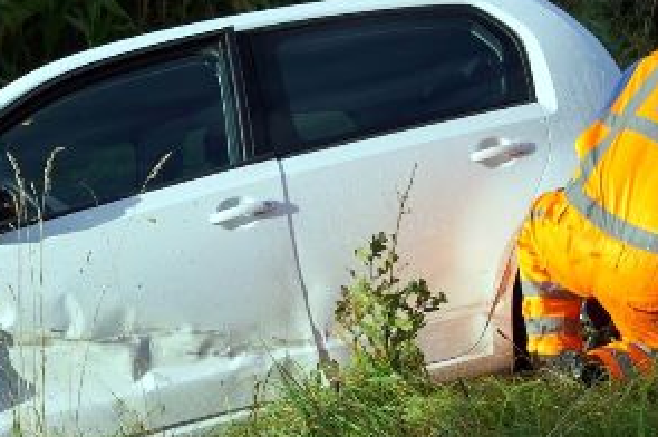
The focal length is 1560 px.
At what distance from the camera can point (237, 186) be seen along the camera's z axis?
4.69m

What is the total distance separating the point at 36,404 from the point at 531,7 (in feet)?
6.95

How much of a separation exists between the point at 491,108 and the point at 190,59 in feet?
3.18

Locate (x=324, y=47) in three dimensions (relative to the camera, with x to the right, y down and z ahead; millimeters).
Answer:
(-15, -548, 5022)

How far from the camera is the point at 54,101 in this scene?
478cm

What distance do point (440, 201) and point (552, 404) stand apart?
1.03 meters

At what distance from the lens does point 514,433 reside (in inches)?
146

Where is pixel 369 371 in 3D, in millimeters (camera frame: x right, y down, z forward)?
(111, 426, 4383)

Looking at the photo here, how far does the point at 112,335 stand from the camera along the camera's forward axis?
15.0 feet

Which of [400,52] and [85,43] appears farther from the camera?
[85,43]

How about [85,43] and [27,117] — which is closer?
[27,117]

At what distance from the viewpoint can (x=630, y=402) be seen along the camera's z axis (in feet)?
12.8

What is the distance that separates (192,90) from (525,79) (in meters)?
1.08

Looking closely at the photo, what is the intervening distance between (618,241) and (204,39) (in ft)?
4.74

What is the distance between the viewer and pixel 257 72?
491 cm

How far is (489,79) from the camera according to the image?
200 inches

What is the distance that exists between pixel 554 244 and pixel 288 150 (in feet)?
2.78

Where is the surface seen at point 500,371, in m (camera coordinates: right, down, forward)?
(0.53, 0.48, 4.95)

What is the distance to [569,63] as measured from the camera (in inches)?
202

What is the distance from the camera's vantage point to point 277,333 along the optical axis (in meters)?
4.70
